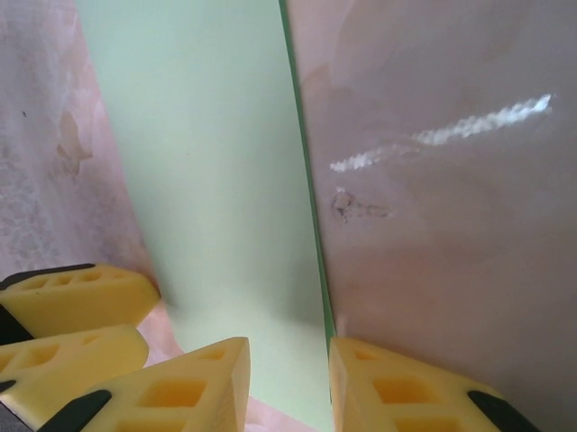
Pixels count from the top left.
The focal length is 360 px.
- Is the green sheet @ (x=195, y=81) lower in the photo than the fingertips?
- No.
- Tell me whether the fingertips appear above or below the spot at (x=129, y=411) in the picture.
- In the picture, the fingertips are above the spot at (x=129, y=411).
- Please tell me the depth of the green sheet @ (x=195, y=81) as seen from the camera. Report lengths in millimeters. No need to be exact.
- Around 100 mm.
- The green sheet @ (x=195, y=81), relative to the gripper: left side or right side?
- Going by the photo, left.
